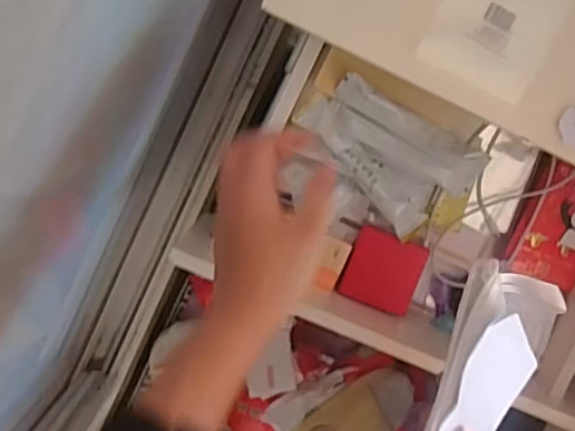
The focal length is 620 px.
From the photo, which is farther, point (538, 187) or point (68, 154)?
point (538, 187)

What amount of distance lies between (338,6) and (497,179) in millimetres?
273

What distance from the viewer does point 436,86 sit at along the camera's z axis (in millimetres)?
505

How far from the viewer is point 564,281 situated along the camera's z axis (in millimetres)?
642

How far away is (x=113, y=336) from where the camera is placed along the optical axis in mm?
854

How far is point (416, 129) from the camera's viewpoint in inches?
23.27

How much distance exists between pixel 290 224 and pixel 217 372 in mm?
93

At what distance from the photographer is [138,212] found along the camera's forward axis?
30.55 inches

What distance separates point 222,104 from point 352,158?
0.937 feet

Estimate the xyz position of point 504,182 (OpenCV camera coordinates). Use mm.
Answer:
(231, -35, 638)

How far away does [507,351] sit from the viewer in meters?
0.415

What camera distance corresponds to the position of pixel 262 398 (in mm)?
951

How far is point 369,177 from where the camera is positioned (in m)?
0.589

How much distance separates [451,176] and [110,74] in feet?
1.138

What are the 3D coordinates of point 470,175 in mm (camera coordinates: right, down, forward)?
(188, -41, 616)

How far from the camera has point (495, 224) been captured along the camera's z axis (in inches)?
25.22

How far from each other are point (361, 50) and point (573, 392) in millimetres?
437

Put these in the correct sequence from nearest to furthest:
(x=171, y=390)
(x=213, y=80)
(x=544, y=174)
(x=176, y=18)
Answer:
(x=171, y=390) → (x=176, y=18) → (x=544, y=174) → (x=213, y=80)

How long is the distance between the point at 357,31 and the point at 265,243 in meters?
0.213

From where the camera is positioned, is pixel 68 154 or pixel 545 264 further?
pixel 545 264

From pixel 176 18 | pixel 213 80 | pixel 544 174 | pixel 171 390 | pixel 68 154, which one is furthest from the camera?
pixel 213 80

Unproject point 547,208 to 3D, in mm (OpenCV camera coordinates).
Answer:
(270, -6, 616)
